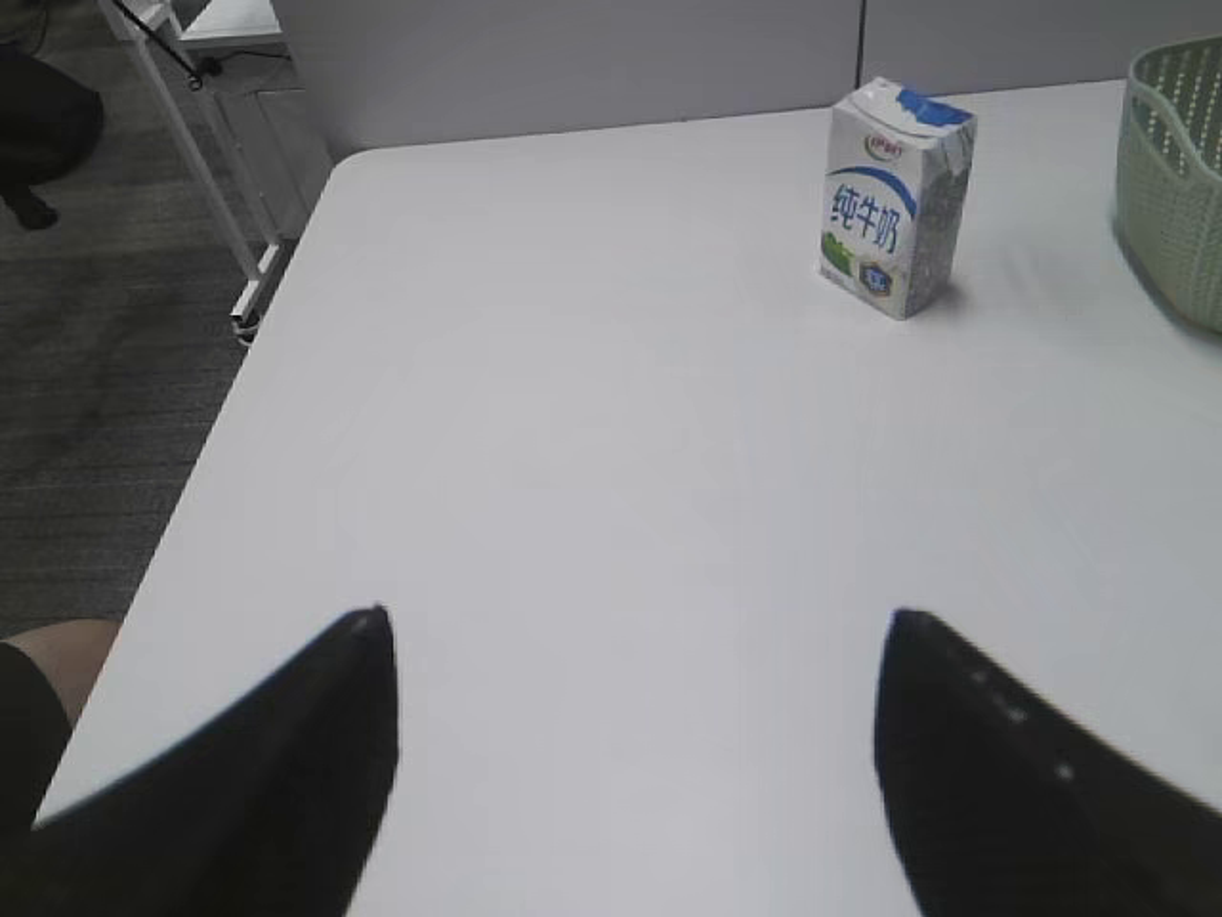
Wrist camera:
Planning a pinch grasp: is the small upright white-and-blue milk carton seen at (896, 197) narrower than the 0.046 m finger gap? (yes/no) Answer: no
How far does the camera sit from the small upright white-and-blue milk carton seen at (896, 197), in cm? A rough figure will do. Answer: 44 cm
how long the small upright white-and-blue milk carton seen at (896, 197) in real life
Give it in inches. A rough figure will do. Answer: 4 in
